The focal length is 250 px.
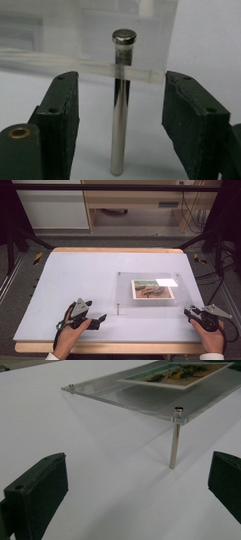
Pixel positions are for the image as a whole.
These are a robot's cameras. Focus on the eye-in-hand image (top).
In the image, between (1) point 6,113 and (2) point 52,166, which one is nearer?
(2) point 52,166

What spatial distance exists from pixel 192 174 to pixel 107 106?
0.077 metres

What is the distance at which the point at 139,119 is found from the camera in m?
0.143

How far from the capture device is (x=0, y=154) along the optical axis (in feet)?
0.191

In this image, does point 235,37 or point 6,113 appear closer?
point 6,113

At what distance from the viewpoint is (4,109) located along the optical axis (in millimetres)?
147

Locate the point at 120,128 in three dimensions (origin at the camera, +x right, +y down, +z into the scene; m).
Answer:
(0.000, 0.014, 0.095)

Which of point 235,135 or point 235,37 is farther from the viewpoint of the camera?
point 235,37

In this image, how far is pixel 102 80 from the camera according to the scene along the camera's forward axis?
160mm

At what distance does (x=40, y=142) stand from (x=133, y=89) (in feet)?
0.301

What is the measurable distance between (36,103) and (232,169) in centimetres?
11.5

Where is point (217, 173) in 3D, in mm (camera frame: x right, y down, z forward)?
(28, 25, 77)

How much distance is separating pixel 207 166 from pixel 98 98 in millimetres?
87

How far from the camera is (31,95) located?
6.03 inches

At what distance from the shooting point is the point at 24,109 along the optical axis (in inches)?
5.77

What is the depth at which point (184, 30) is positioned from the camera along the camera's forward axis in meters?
0.186

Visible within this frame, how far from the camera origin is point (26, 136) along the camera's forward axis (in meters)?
0.064
